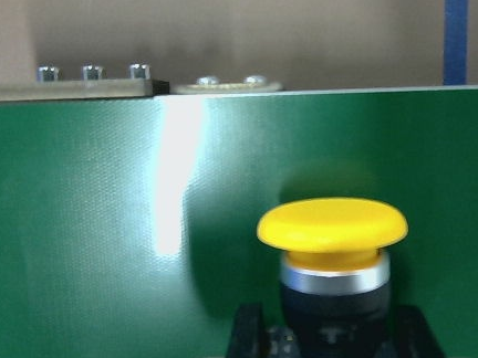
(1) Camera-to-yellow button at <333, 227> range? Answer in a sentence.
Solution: It's 0.13 metres away.
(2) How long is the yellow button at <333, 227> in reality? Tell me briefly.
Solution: Approximately 0.04 metres.
